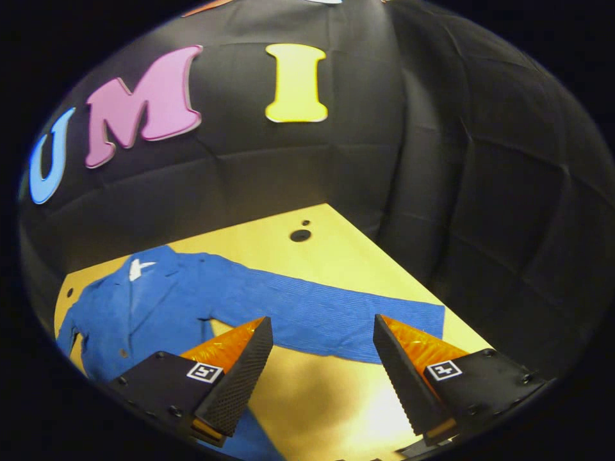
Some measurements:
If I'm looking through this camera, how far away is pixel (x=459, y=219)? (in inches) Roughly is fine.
23 inches.

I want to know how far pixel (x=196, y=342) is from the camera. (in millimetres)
231 millimetres.

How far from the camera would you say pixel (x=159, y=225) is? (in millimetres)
479 millimetres.

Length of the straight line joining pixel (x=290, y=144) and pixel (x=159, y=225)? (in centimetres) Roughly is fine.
45 centimetres.

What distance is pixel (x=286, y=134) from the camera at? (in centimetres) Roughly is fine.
48 centimetres.

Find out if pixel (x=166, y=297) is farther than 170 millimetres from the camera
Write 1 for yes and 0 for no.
1

